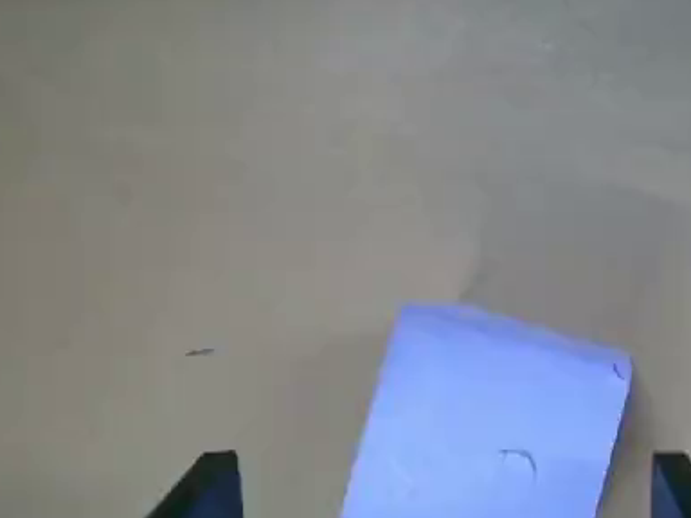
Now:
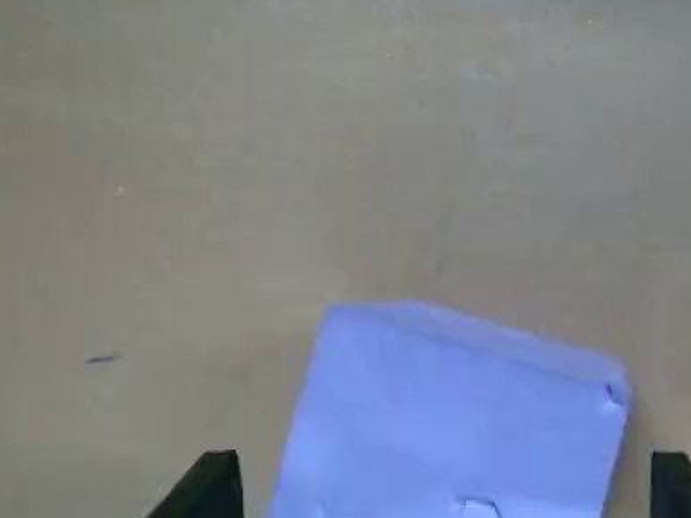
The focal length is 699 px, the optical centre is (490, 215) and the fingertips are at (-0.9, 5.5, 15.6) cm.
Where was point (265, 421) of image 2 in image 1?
[345, 401]
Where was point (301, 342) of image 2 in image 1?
[376, 338]
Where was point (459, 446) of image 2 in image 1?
[500, 411]
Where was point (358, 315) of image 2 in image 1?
[427, 313]
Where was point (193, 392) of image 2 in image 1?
[279, 382]
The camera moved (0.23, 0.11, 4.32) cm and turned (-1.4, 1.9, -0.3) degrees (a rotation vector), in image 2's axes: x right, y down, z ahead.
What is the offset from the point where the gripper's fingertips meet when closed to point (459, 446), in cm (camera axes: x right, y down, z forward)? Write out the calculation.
Match in image 1: (500, 411)
Lens distortion: small
Without the rotation = (500, 411) rotated by (1.4, -1.9, 0.3) degrees = (476, 393)
Shift in y = 393 - 446 = -53 px
Pixels from centre = 393 - 215 = 178 px
Depth = (focal length * move down - pixels from centre * move ahead) / shift = (699 * 0.11 - 178 * 4.32) / (-53) = (76.89 - 768.96) / (-53) = -692.07 / (-53) = 13.1 cm
Right of the camera = (x - centre x) * depth / focal length = (459 - 490) * 13.1 / 699 = -0.6 cm
Down from the camera = (y - centre y) * depth / focal length = (446 - 215) * 13.1 / 699 = 4.3 cm
Offset = (right, down, depth) - fingertips = (-0.6, 4.3, 13.1) - (-0.9, 5.5, 15.6) = (0.3, -1.2, -2.5) cm
Between the fingers? maybe
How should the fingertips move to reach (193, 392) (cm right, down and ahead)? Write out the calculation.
Match in image 1: (279, 382)
Lens distortion: small
Without the rotation = (279, 382) rotated by (1.4, -1.9, 0.3) degrees = (254, 365)
Shift in x = 254 - 193 = 61 px
Pixels from centre = 254 - 490 = -236 px
Depth = (focal length * move right - pixels from centre * move ahead) / shift = (699 * 0.23 - (-236) * 4.32) / 61 = (160.77 - (-1019.52)) / 61 = 1180.29 / 61 = 19.3 cm
Right of the camera = (x - centre x) * depth / focal length = (193 - 490) * 19.3 / 699 = -8.2 cm
Down from the camera = (y - centre y) * depth / focal length = (392 - 215) * 19.3 / 699 = 4.9 cm
Offset = (right, down, depth) - fingertips = (-8.2, 4.9, 19.3) - (-0.9, 5.5, 15.6) = (-7.3, -0.6, 3.7) cm
Between the fingers? no
